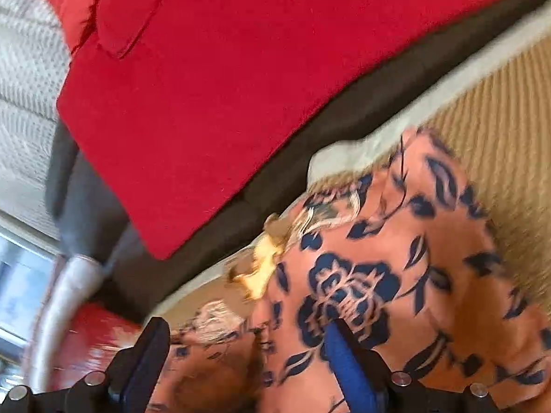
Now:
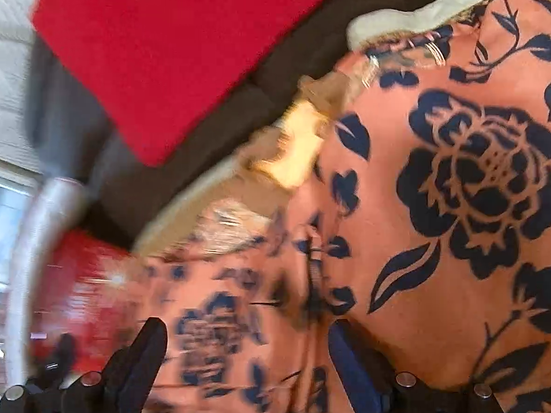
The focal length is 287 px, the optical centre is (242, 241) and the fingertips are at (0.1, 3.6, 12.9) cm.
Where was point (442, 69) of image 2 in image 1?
[348, 224]
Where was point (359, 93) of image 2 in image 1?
[293, 243]
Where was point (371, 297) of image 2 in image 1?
[280, 378]
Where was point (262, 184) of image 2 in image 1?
[239, 294]
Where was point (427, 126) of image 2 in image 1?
[315, 282]
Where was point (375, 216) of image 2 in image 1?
[287, 331]
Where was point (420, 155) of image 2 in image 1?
[309, 300]
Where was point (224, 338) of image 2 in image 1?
[208, 399]
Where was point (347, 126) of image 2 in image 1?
[280, 270]
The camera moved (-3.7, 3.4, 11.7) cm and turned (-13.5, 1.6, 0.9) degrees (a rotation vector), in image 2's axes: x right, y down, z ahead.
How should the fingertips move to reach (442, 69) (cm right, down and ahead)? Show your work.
Same point in image 1: (348, 224)
Lens distortion: too large to triangulate
Depth by eye ~ 11.3 cm
Right of the camera ~ 11.6 cm
Down from the camera ~ -10.1 cm
Offset = (right, down, depth) - fingertips = (11.6, -10.1, 11.3) - (0.1, 3.6, 12.9) = (11.5, -13.7, -1.6) cm
Is that point where the fingertips would close? no
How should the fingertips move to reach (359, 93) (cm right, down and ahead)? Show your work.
Same point in image 1: (293, 243)
Lens distortion: too large to triangulate
Depth by eye ~ 16.0 cm
Right of the camera ~ 7.7 cm
Down from the camera ~ -9.8 cm
Offset = (right, down, depth) - fingertips = (7.7, -9.8, 16.0) - (0.1, 3.6, 12.9) = (7.6, -13.4, 3.1) cm
Is that point where the fingertips would close? no
